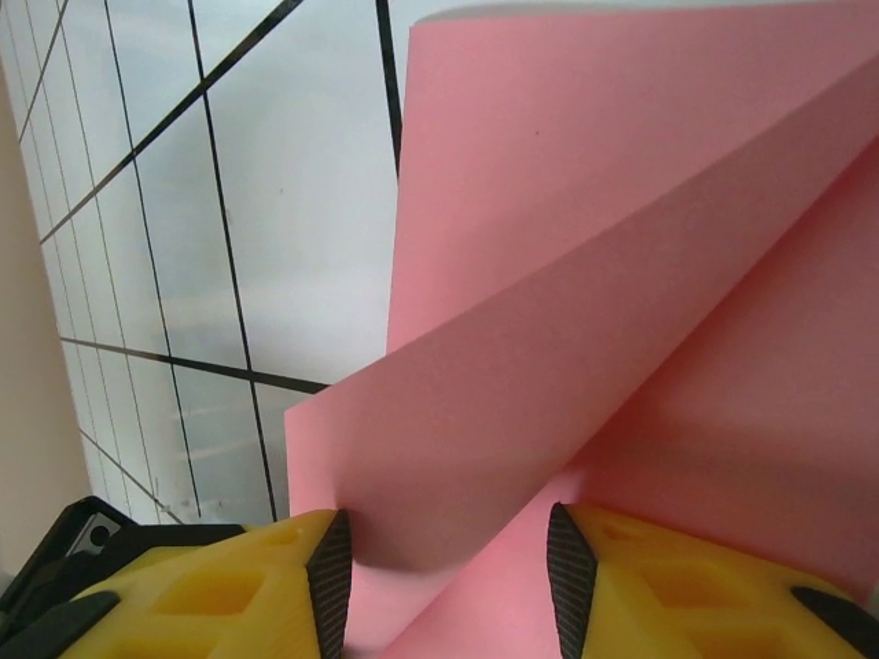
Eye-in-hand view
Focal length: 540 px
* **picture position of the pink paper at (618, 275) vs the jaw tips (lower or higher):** higher
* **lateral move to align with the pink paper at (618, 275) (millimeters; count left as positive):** -21
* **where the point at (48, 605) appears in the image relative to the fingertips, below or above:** below
